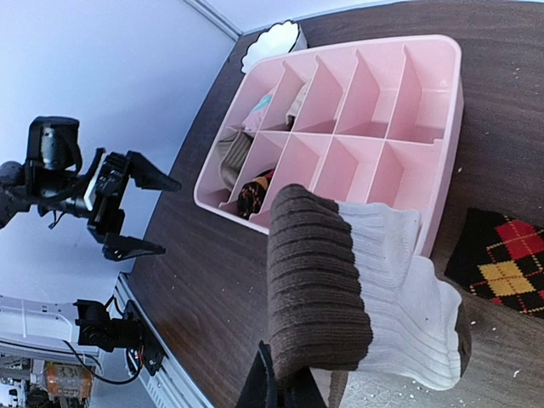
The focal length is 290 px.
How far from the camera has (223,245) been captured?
0.45 m

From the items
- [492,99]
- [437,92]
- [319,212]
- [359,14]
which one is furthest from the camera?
[359,14]

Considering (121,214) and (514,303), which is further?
(121,214)

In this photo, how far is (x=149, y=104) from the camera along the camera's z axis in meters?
0.63

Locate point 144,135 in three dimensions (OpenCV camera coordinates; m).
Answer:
(-0.321, -0.163, 0.643)

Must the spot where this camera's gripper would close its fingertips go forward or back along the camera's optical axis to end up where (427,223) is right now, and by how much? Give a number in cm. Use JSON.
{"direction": "forward", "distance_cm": 10.3}

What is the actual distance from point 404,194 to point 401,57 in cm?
15.2

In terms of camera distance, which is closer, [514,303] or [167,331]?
[514,303]

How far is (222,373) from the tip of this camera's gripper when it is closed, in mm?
342

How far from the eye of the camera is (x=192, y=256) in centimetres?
48.9

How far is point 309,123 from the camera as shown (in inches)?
13.56

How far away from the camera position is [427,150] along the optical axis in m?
0.22

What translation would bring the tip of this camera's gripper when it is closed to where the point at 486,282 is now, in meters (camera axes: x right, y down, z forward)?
(0.187, 0.017, 0.112)

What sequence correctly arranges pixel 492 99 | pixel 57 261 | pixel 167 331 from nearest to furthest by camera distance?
pixel 492 99, pixel 167 331, pixel 57 261

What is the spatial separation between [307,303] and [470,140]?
27.7cm

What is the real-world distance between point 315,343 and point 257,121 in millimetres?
333

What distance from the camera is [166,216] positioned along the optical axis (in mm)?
596

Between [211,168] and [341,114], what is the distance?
0.630 feet

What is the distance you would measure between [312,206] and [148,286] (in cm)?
57.2

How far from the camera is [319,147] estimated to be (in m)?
0.33

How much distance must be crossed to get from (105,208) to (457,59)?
42.1 centimetres

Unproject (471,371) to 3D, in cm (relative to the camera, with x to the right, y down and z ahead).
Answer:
(17.5, 15.2, 18.7)

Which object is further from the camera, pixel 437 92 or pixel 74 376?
pixel 74 376

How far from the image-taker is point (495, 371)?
0.17 m

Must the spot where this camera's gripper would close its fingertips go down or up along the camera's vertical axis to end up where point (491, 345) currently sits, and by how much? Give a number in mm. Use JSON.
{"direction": "down", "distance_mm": 72}

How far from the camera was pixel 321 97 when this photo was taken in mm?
350

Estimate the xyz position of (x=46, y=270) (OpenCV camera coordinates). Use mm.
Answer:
(-564, 168, 538)
